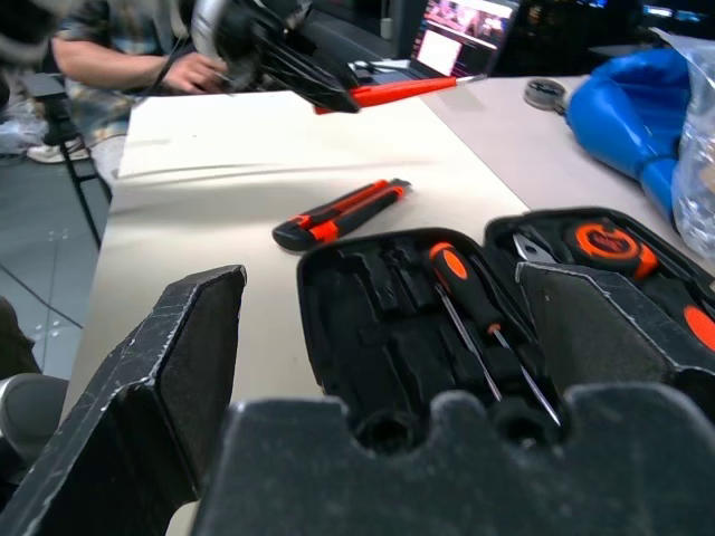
point (492, 22) distance from lens: 31.8 inches
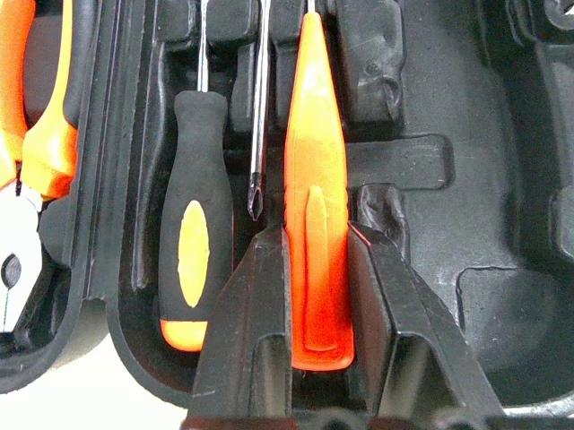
the slim screwdriver at (316, 215) distance from lens: 3.5 inches
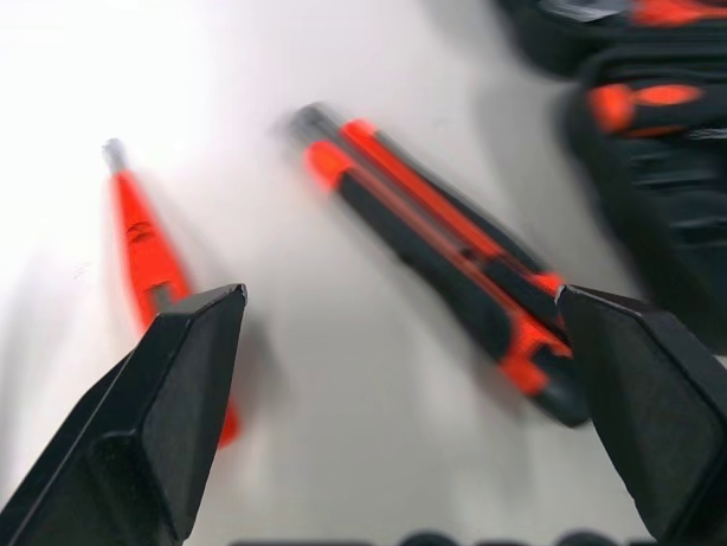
the knife at (443, 251) distance from lens: 6.0 inches
